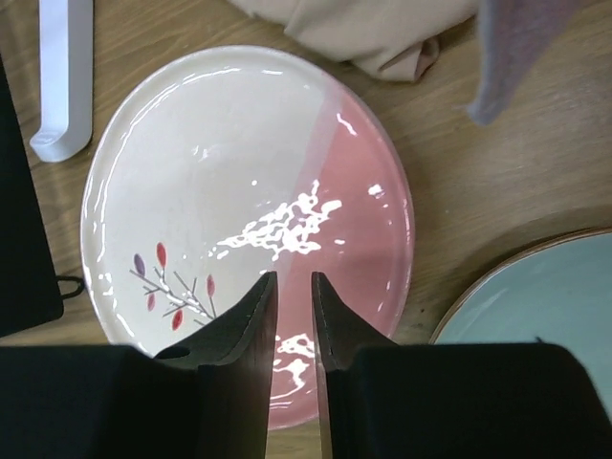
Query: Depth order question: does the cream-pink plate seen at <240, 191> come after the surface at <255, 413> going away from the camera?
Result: Yep
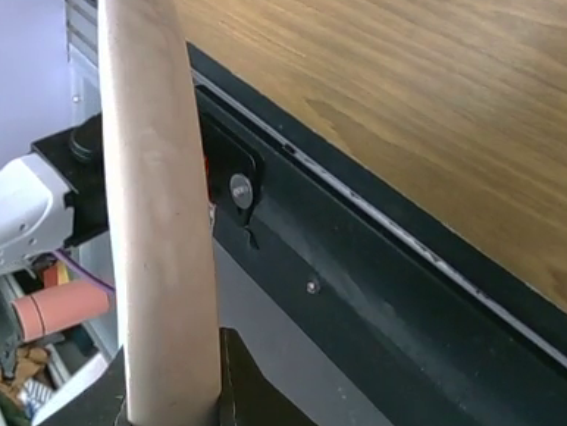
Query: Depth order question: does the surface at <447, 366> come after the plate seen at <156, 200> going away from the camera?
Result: Yep
